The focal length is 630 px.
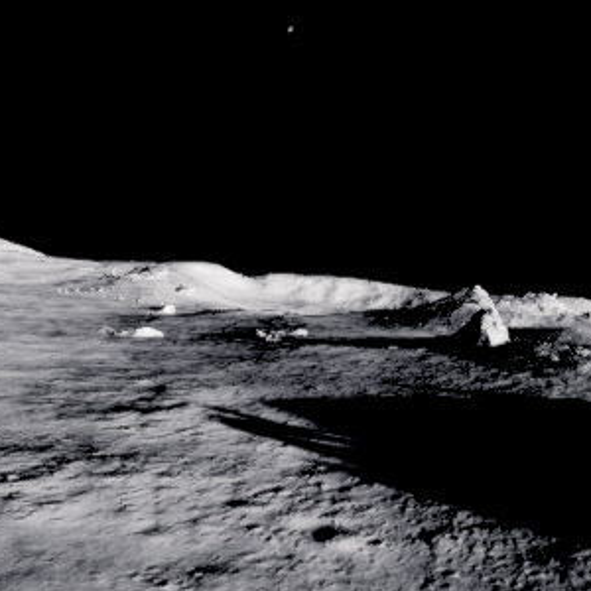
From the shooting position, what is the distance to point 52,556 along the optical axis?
44.6 feet

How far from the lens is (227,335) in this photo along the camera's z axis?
73.0 m

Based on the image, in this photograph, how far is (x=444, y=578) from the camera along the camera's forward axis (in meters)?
16.2

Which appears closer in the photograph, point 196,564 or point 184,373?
point 196,564

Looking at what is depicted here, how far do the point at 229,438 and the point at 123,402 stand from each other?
7923mm

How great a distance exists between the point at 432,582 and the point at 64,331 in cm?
5768

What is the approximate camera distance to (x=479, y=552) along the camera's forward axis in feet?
59.1

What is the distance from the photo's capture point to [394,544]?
17966 mm

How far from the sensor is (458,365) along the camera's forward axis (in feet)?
173

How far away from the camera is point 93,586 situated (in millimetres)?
12629

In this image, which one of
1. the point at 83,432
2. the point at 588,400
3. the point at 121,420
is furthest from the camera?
the point at 588,400

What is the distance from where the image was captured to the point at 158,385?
39487mm

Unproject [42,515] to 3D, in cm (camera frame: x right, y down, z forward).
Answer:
(-692, 608, 1585)

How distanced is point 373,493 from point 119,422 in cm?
1223

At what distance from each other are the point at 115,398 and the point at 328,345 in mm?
34426

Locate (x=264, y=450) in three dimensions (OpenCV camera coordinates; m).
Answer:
(-1.42, 6.69, 26.39)

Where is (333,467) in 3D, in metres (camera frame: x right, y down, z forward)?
(1.34, 6.91, 24.90)

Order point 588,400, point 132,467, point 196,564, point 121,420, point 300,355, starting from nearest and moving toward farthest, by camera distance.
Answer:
point 196,564
point 132,467
point 121,420
point 588,400
point 300,355

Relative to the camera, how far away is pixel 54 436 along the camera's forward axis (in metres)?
23.8

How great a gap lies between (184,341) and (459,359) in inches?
1076

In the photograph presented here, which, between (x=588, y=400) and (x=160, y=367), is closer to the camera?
(x=588, y=400)

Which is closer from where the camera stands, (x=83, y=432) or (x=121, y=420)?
(x=83, y=432)

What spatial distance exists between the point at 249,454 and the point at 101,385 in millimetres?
15149
